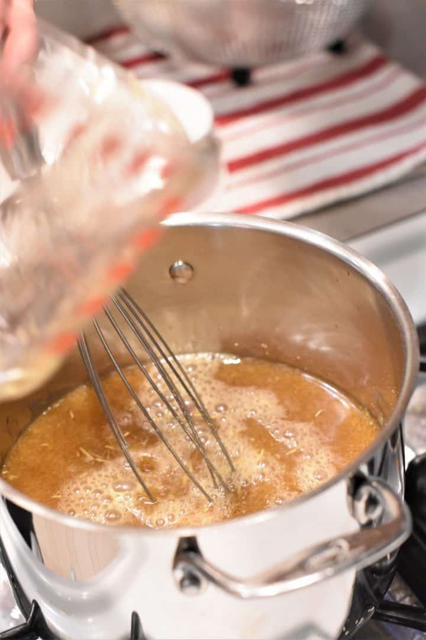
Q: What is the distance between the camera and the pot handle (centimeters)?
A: approx. 55.7 cm
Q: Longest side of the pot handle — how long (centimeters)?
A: approx. 11.0 cm
